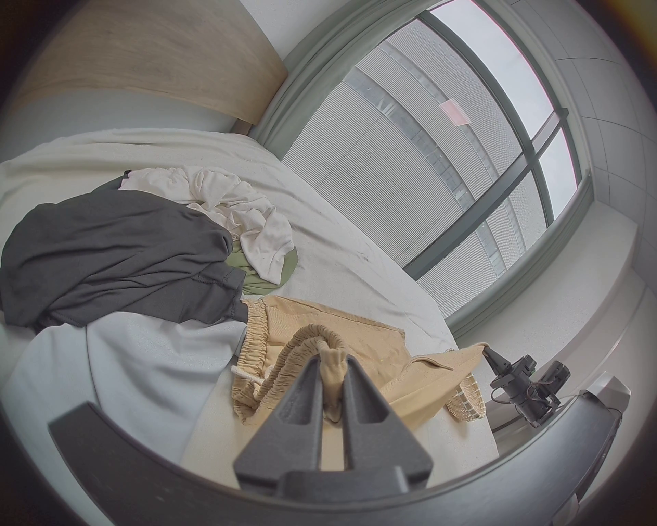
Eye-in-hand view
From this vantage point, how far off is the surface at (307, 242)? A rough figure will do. 48 centimeters
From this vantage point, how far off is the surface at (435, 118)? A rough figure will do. 88 centimeters
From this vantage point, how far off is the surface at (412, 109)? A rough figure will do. 88 centimeters
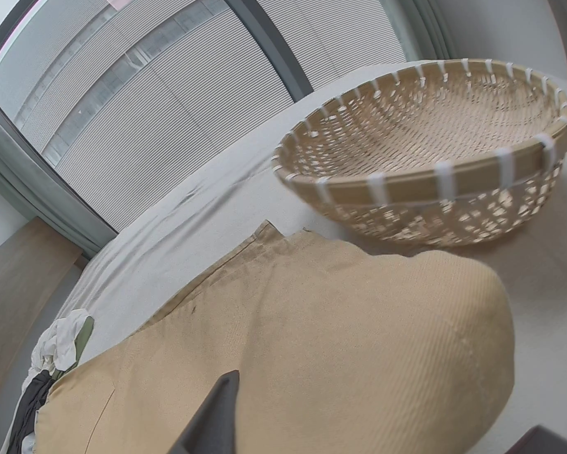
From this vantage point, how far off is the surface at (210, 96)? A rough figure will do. 101 centimeters
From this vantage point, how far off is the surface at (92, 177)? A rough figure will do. 94 centimeters
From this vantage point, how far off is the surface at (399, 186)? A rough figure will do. 9 centimeters
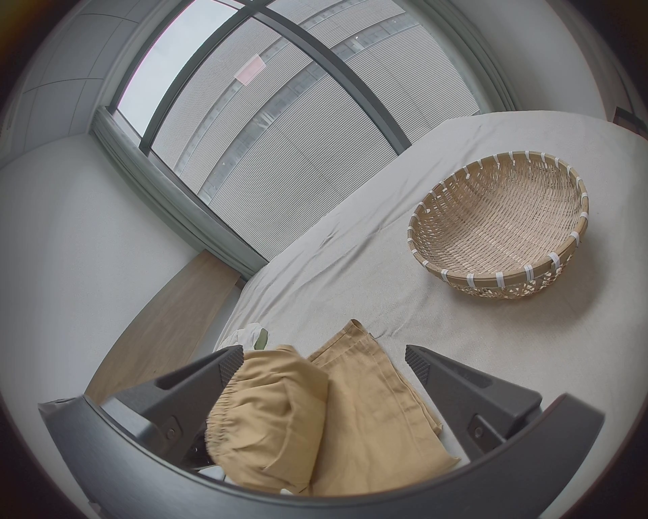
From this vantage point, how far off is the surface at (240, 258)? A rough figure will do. 135 centimeters
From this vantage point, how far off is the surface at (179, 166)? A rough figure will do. 110 centimeters
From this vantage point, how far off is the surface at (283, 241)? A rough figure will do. 138 centimeters
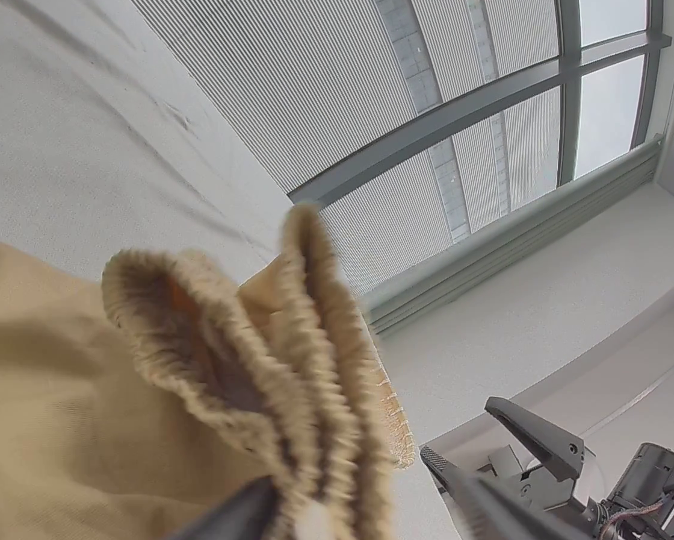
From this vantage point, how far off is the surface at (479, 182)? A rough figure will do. 158 centimeters
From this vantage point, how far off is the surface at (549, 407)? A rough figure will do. 183 centimeters
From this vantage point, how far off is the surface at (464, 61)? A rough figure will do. 122 centimeters
